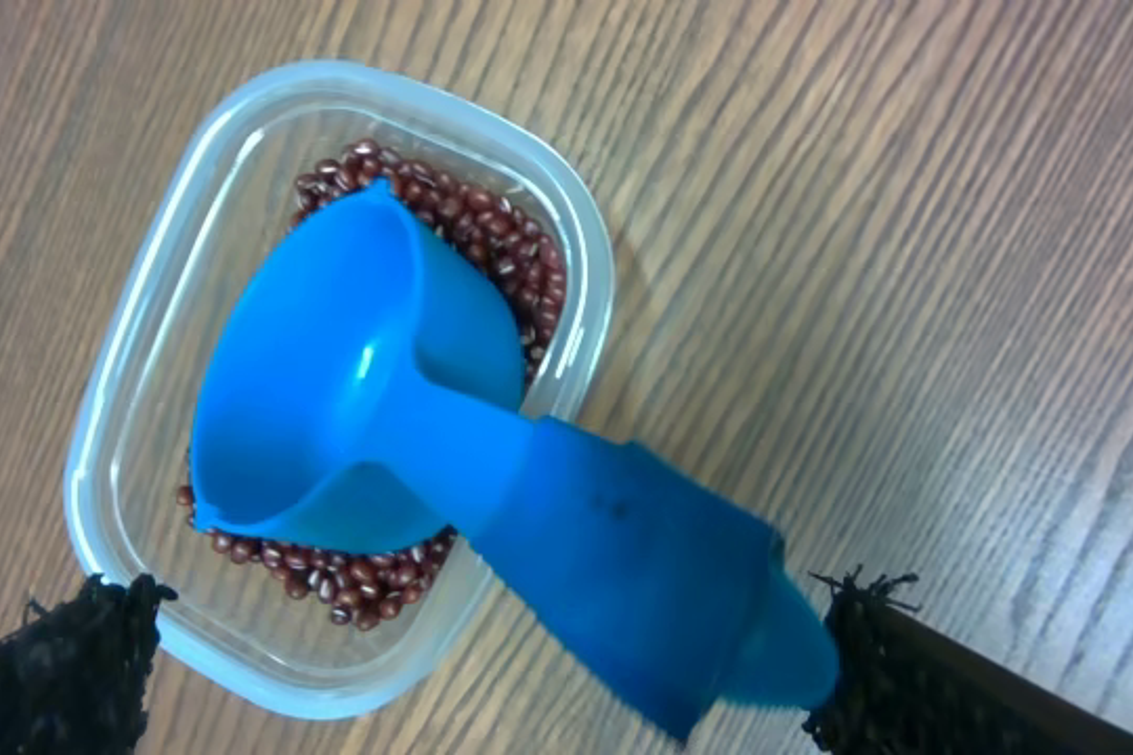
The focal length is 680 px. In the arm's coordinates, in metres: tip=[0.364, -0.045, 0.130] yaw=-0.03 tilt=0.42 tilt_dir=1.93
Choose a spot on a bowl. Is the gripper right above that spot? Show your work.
Bowl: at (315, 670)
Where the gripper would land: (564, 463)
Offset right in the picture ≈ -0.059 m
Offset up in the picture ≈ -0.046 m
Picture right, in the arm's axes = (cos(yaw), sin(yaw)) = (cos(-0.03), sin(-0.03)) = (1.000, -0.030)
Picture up, in the arm's axes = (-sin(yaw), cos(yaw)) = (0.030, 1.000)
Move = offset right × picture right + offset up × picture up = -0.059 × (1.000, -0.030) + (-0.046) × (0.030, 1.000) = (-0.060, -0.044) m
New position = tip + move = (0.364, -0.045) + (-0.060, -0.044) = (0.304, -0.089) m
Length of the move = √((-0.060)² + (-0.044)²) = 0.074 m
Lined up (within 0.02 m)? 0.074 ≥ 0.02, so no
